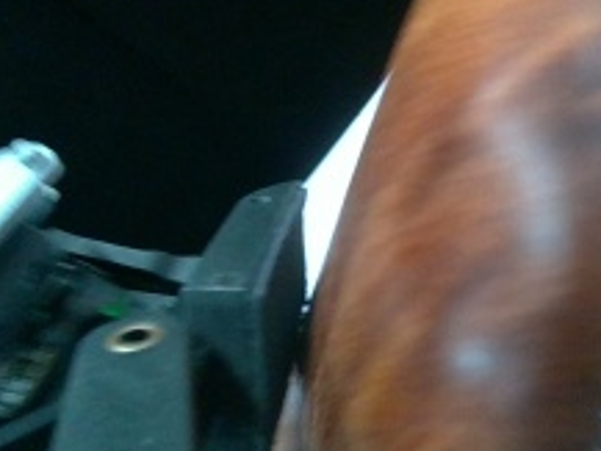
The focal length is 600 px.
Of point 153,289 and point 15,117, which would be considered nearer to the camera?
point 153,289

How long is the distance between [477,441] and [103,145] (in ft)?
3.83

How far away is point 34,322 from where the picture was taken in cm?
20.0

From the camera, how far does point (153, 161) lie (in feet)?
3.92

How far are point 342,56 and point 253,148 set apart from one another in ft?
0.85

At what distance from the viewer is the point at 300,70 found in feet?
3.95

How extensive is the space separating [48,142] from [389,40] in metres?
0.67

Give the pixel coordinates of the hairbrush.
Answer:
[474, 255]

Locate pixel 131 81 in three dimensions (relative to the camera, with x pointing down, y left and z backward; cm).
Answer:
(-25.7, 29.4, -111.6)

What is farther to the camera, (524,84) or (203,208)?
(203,208)

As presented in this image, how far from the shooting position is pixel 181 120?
1.18 m

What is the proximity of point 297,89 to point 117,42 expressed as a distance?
1.114 ft

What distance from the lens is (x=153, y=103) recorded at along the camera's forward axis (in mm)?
1147

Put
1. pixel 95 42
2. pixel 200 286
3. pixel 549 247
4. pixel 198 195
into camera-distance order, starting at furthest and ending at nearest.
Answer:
pixel 198 195
pixel 95 42
pixel 200 286
pixel 549 247

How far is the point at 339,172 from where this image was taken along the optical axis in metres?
0.48

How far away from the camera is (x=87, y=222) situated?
119.9cm

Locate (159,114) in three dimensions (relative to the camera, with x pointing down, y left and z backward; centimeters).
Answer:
(-20.6, 25.5, -115.8)

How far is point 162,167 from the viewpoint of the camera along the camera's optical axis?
1204 mm
